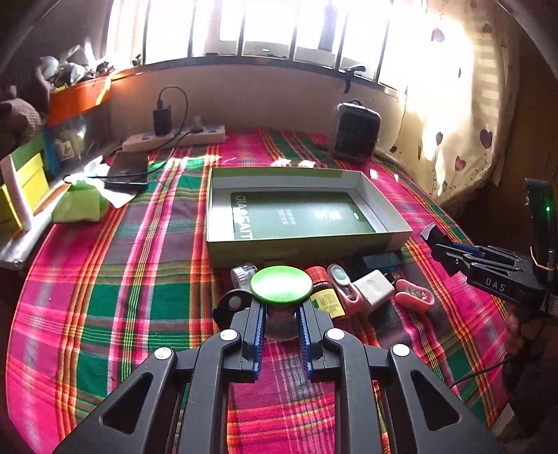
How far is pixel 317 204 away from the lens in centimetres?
30.4

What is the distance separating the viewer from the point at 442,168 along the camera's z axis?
1.625 feet

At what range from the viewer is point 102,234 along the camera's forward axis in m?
0.210

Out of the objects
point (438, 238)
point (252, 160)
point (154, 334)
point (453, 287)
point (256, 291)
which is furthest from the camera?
point (252, 160)

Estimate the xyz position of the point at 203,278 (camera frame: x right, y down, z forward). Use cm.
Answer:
(-7.1, 3.9, 19.2)

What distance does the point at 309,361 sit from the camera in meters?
0.068

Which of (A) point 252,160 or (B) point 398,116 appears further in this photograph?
(B) point 398,116

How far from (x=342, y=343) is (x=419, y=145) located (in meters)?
0.728

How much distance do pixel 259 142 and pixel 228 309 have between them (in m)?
0.432

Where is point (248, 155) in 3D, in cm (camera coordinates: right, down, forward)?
(-6.1, -16.8, 41.5)

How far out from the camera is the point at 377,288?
0.185 meters

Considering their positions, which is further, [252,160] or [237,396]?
[252,160]

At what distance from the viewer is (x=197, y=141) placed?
43.2 centimetres

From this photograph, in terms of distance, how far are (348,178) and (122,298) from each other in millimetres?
358

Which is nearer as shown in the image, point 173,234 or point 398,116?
point 173,234

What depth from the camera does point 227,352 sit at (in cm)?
6.9

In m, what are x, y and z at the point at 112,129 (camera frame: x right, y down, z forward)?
(-0.506, -0.331, 0.448)

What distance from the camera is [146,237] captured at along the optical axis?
0.718 ft

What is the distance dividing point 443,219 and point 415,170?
0.307 m

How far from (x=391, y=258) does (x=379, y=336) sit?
9.8cm

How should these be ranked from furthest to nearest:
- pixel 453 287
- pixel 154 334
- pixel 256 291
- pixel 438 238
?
pixel 453 287 > pixel 438 238 > pixel 154 334 > pixel 256 291

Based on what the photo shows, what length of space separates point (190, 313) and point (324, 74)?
0.649 m

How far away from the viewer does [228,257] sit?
0.195 metres
